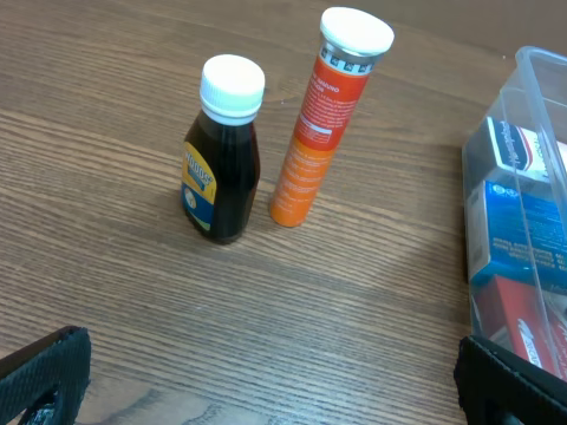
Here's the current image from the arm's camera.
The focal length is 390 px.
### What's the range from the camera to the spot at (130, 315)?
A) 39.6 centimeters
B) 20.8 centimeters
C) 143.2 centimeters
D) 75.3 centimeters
B) 20.8 centimeters

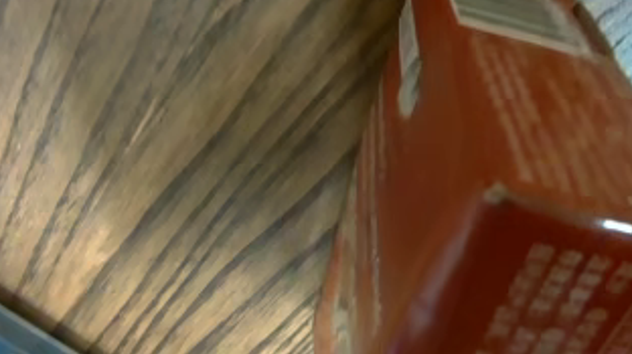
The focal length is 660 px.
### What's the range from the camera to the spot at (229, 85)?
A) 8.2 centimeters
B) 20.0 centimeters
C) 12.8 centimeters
C) 12.8 centimeters

